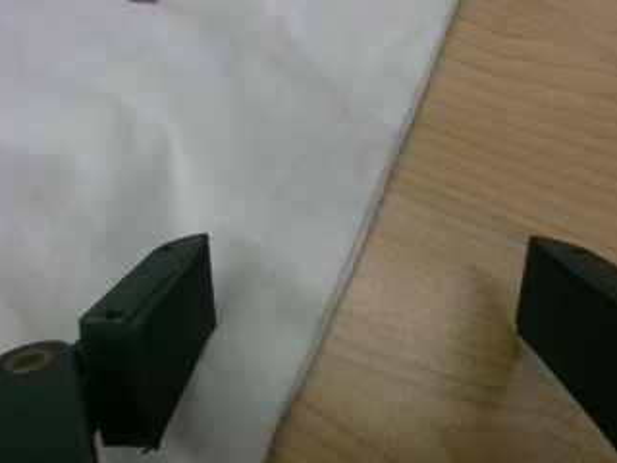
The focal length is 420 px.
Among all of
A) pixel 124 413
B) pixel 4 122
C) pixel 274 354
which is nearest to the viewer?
pixel 124 413

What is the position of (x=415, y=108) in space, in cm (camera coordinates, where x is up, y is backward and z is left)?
(3.8, -13.0, -3.4)

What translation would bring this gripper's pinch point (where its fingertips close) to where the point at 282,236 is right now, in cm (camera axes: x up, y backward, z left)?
(0.5, -0.4, 2.1)

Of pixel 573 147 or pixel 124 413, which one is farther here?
pixel 573 147

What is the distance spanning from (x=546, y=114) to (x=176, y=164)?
0.378 feet

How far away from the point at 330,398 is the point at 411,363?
0.072 feet

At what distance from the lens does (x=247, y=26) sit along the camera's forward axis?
0.462ft

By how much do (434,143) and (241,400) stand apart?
9.0cm

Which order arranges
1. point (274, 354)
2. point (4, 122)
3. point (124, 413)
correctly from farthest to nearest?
point (4, 122) > point (274, 354) > point (124, 413)

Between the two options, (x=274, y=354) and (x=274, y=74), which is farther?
(x=274, y=74)

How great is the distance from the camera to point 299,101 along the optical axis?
5.14 inches

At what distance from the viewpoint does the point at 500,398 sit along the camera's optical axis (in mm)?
101

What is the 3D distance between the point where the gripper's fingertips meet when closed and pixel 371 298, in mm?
11

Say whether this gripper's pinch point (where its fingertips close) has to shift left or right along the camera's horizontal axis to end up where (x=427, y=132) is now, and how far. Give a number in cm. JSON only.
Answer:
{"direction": "right", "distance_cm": 2.2}

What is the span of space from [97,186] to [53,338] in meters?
0.042

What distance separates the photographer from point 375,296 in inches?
4.31

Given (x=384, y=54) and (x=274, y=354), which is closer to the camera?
(x=274, y=354)

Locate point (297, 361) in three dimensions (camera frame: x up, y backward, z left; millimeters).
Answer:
(-32, -105, 3)

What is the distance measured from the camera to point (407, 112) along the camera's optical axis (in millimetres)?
129

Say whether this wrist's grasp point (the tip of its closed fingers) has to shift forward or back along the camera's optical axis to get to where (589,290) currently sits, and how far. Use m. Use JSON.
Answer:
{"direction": "back", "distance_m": 0.043}

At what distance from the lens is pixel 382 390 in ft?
0.334

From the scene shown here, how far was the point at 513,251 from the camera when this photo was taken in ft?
0.373

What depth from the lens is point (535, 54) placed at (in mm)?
137

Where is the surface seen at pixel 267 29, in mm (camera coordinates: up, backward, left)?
(67, -140, 14)

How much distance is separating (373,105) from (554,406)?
9.7 cm

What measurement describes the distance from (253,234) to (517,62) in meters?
0.104

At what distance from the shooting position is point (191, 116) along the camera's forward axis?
0.128m
